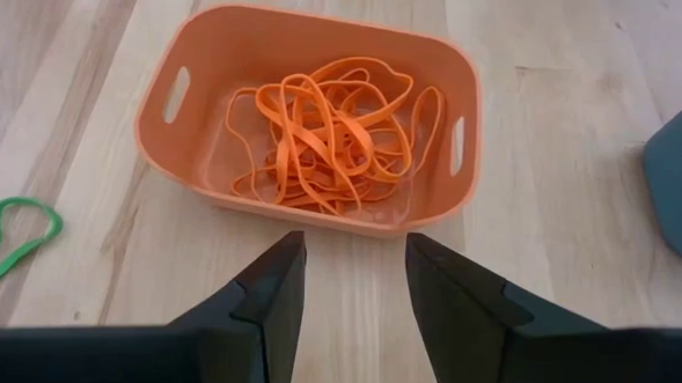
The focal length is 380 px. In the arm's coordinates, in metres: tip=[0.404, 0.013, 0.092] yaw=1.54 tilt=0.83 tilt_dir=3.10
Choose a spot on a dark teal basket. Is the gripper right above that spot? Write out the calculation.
Dark teal basket: at (666, 155)
Spot straight below the gripper: (341, 305)
Error right in the picture: about 0.185 m
Error up in the picture: about 0.078 m
Picture right, in the arm's axes = (cos(yaw), sin(yaw)) = (cos(1.54), sin(1.54)) = (0.031, 1.000)
Picture up, in the arm's axes = (-sin(yaw), cos(yaw)) = (-1.000, 0.031)
Move = error right * picture right + error up * picture up = 0.185 * (0.031, 1.000) + 0.078 * (-1.000, 0.031) = (-0.072, 0.187) m
Target = tip + move = (0.404, 0.013) + (-0.072, 0.187) = (0.332, 0.200) m
Distance to move = sqrt((-0.072)^2 + 0.187^2) = 0.200 m
Lined up (within 0.02 m)? 0.200 >= 0.02, so no
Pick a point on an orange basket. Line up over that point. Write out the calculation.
Orange basket: at (242, 45)
Spot straight below the gripper: (341, 305)
Error right in the picture: about -0.056 m
Error up in the picture: about 0.137 m
Picture right, in the arm's axes = (cos(yaw), sin(yaw)) = (cos(1.54), sin(1.54)) = (0.031, 1.000)
Picture up, in the arm's axes = (-sin(yaw), cos(yaw)) = (-1.000, 0.031)
Move = error right * picture right + error up * picture up = -0.056 * (0.031, 1.000) + 0.137 * (-1.000, 0.031) = (-0.139, -0.052) m
Target = tip + move = (0.404, 0.013) + (-0.139, -0.052) = (0.265, -0.039) m
Distance to move = sqrt((-0.139)^2 + (-0.052)^2) = 0.148 m
Lined up already (within 0.02 m)? 0.148 >= 0.02, so no
